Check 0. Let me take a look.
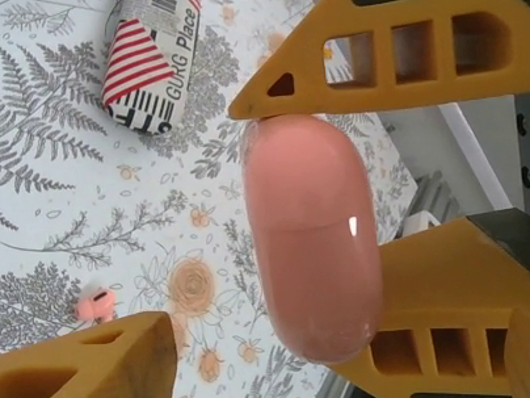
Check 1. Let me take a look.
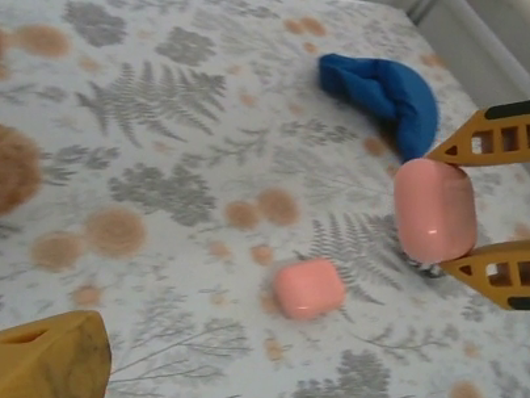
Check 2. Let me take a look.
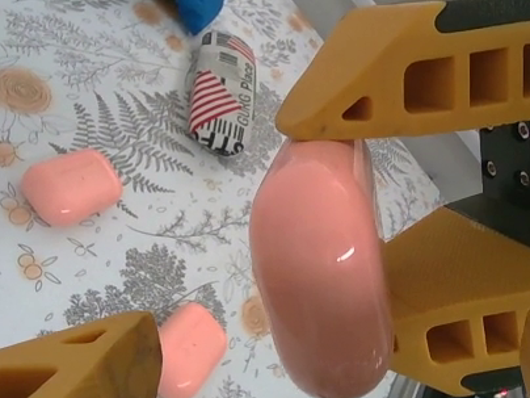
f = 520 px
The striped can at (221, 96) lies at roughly 472 mm from the camera.
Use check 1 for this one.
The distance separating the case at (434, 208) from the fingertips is 129 mm.
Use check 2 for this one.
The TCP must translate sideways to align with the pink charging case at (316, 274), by 4 mm to the left.
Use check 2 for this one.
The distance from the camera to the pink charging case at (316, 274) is 78 mm.
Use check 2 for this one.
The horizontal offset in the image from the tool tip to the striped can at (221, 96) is 106 mm to the left.
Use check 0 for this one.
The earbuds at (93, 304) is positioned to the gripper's left.
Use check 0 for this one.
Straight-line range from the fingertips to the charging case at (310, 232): 25 mm.
